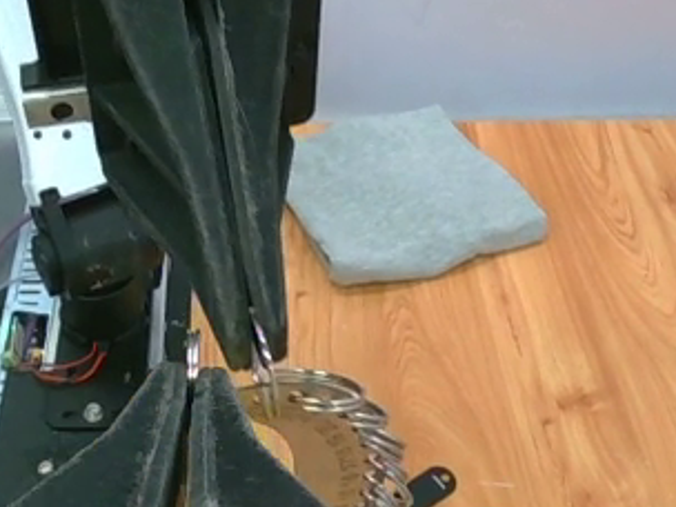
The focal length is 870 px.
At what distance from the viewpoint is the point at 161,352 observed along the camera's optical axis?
0.648 m

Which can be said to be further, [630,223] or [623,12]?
[623,12]

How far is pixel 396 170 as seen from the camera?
2.557 ft

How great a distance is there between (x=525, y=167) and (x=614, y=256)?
12.3 centimetres

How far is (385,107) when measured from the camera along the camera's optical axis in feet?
3.026

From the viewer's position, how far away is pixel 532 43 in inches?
34.77

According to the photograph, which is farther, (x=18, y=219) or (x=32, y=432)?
(x=18, y=219)

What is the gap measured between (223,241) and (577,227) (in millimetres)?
641

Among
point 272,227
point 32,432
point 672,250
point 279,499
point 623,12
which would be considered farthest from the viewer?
point 623,12

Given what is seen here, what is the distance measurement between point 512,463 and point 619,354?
13.7 centimetres

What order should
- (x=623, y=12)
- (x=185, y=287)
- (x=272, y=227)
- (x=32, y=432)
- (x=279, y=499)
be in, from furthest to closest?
(x=623, y=12)
(x=185, y=287)
(x=32, y=432)
(x=272, y=227)
(x=279, y=499)

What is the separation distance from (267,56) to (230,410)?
8.6 centimetres

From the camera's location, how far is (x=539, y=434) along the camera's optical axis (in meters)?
0.630

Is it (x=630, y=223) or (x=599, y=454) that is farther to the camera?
(x=630, y=223)

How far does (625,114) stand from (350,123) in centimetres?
32.3

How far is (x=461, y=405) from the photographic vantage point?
0.640 metres

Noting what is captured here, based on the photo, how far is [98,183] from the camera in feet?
1.778

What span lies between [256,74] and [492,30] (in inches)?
28.81

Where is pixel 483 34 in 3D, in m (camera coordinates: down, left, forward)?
(-0.212, -0.138, 0.869)

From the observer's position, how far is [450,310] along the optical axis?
70.1 cm

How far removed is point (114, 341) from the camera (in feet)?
2.074

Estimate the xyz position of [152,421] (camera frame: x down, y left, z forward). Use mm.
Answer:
(22, 24, 111)

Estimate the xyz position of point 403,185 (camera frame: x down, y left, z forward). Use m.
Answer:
(-0.058, -0.054, 0.764)
